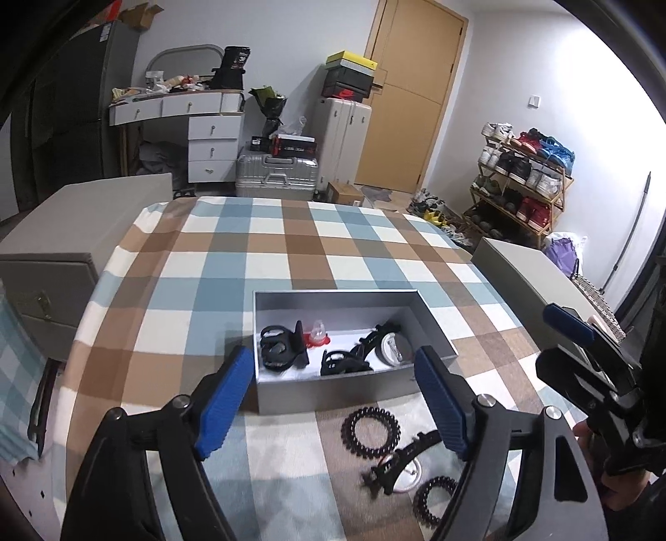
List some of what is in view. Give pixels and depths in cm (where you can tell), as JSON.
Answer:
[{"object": "grey box", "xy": [333, 395], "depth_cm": 19.7}, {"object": "long black clip", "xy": [400, 458], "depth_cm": 17.7}, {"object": "grey cabinet", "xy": [54, 266]}, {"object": "black spiral ring", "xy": [371, 427]}]

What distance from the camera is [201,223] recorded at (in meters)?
0.423

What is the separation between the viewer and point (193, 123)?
1.167m

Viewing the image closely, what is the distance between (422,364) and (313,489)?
150 millimetres

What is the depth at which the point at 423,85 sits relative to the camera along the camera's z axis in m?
1.685

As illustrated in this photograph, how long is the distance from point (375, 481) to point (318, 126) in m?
1.875

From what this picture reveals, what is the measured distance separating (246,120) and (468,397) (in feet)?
6.837

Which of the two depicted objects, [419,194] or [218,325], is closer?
[218,325]

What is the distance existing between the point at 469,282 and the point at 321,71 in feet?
6.488

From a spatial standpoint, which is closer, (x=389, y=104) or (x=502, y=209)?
(x=502, y=209)

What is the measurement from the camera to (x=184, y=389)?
0.196m

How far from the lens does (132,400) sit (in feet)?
0.547

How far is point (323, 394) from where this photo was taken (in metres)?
0.192

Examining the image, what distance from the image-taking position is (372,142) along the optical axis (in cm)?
200.8

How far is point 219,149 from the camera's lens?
1.348 meters

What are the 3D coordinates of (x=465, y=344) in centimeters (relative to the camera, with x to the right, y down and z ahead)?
(18.5, 8.4, 32.0)

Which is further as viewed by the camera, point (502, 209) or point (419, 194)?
point (419, 194)

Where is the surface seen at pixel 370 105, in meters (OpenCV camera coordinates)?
(0.309, -1.519, 1.767)
